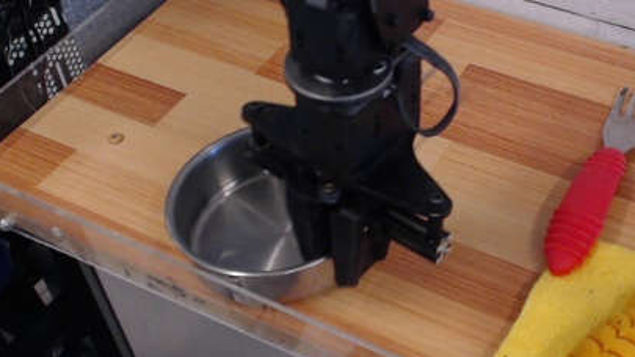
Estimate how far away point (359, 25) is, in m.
0.32
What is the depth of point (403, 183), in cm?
37.0
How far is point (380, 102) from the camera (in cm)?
36.1
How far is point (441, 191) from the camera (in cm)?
36.8
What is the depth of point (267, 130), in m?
0.39
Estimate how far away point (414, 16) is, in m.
0.34
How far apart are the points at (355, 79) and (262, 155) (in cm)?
8.8
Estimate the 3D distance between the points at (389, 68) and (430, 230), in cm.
6.7
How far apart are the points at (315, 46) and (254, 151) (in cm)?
9.0
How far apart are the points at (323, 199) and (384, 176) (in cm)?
3.9
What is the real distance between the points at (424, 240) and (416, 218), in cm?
1.2
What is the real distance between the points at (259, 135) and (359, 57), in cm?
9.1
